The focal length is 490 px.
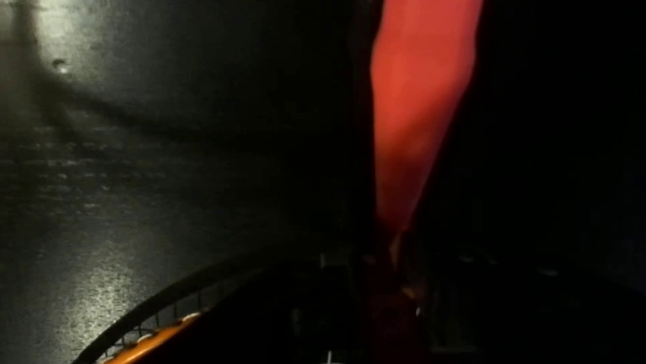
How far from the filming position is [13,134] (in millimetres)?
144

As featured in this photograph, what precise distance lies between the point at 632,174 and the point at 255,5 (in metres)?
0.141

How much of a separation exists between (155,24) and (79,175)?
55 mm

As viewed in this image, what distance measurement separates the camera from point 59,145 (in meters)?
0.147

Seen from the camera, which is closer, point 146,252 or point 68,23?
point 68,23

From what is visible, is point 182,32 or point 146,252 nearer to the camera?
point 182,32

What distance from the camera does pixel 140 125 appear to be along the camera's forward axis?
0.483 feet

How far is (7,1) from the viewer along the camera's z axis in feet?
0.416

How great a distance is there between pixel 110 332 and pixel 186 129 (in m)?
0.089

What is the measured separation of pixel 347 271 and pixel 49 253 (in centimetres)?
10.6

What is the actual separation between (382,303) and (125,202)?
98 mm

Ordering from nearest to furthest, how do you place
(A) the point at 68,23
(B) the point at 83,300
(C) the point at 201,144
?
(A) the point at 68,23 → (C) the point at 201,144 → (B) the point at 83,300

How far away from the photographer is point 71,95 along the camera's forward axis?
0.461 ft

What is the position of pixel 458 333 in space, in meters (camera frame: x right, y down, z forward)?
(0.032, 0.036, 0.119)

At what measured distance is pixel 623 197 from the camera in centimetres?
18.1

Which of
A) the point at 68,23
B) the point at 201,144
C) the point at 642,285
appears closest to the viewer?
the point at 68,23

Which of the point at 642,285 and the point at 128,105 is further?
the point at 642,285

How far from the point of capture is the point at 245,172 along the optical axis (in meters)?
0.159

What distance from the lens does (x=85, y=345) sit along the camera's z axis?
0.607ft

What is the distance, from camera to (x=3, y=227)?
15.8cm

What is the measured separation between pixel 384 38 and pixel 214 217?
80 mm

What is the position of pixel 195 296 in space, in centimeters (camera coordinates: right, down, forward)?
(-4.6, 4.2, 17.9)

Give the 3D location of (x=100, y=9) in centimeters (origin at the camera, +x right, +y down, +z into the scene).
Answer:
(-6.0, -4.7, 13.1)
